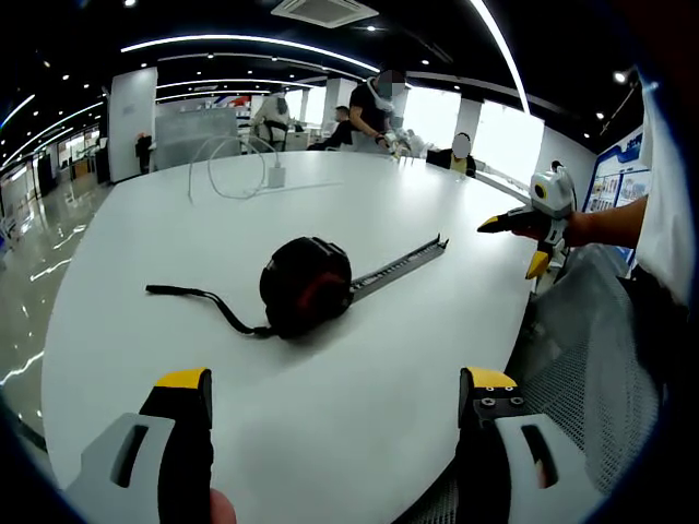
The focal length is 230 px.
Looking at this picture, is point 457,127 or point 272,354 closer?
point 272,354

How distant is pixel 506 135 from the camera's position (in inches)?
133.19

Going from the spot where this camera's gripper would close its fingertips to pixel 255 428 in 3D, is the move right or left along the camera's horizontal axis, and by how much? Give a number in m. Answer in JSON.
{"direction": "left", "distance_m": 0.071}

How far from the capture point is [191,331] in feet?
0.625

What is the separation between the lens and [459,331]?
248 mm

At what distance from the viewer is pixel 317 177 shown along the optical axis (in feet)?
2.316

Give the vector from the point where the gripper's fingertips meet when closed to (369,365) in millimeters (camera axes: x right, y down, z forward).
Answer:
(20, 34, 85)

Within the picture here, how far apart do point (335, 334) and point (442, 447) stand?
0.498 ft

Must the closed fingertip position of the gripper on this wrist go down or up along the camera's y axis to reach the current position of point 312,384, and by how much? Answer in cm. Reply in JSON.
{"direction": "down", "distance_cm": 4.2}

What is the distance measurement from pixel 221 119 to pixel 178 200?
85.7 centimetres

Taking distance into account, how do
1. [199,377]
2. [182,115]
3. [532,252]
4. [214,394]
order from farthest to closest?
[182,115]
[532,252]
[214,394]
[199,377]

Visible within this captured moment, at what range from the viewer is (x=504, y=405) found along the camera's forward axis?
0.063 metres

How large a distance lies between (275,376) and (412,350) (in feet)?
0.444

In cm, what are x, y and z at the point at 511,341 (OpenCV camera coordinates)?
(22.4, 10.0, 23.8)

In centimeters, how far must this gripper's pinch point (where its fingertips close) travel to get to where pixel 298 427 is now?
7.9

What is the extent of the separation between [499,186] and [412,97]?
155.95 inches

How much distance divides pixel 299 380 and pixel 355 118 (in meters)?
1.631

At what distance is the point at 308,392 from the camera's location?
16.9cm

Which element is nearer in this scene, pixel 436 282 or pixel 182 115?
pixel 436 282

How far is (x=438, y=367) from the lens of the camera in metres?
0.204

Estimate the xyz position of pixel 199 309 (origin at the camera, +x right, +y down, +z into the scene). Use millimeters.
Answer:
(-160, 48, 216)

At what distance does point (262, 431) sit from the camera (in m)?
0.133

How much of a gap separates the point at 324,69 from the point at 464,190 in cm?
535.2

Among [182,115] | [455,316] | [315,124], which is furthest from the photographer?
[315,124]

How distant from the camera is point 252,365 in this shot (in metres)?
0.179

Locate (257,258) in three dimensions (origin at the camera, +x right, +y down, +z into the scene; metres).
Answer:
(-0.123, -0.011, 0.310)
